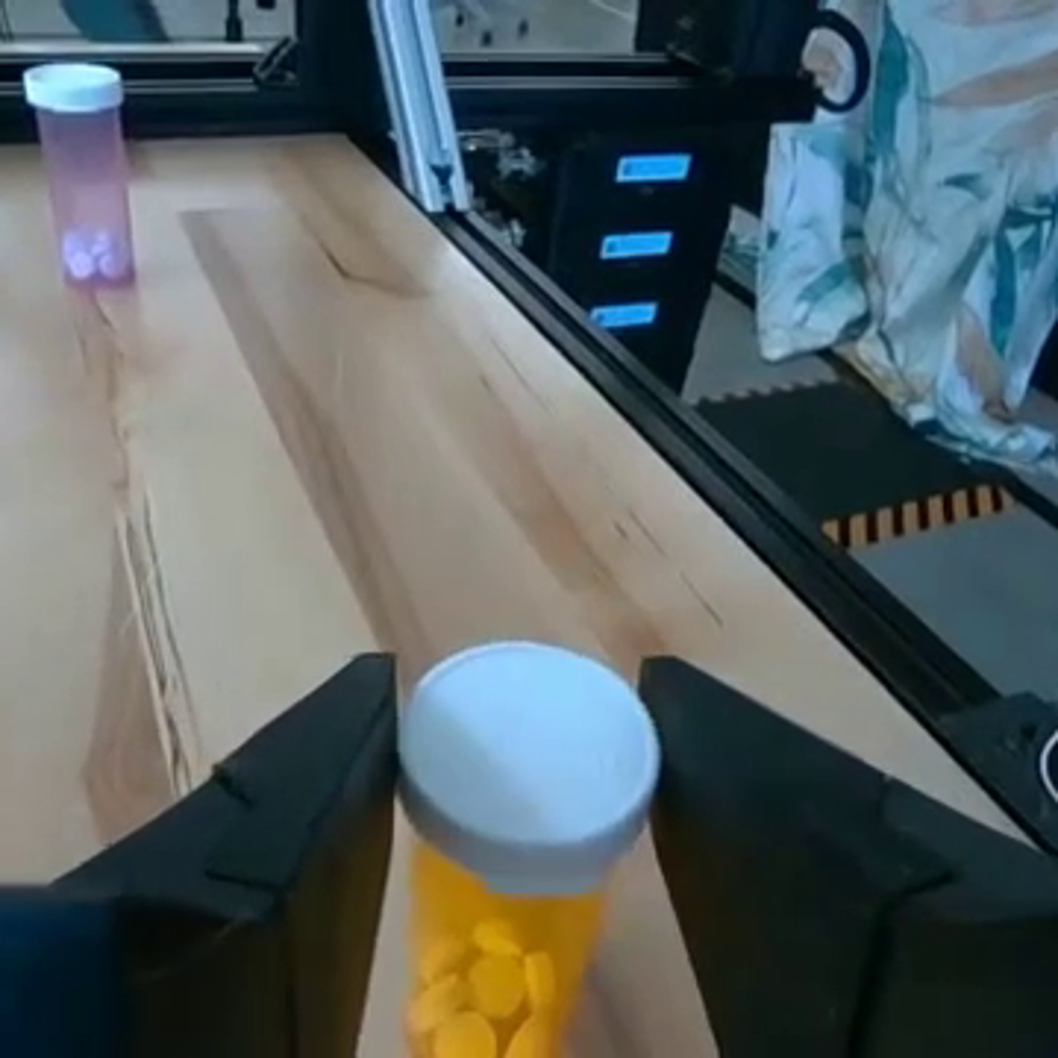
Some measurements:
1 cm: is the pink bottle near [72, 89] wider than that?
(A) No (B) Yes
(B) Yes
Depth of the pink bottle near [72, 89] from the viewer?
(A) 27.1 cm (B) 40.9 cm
(A) 27.1 cm
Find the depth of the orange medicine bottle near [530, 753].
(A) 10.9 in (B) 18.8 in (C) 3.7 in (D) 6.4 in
(C) 3.7 in
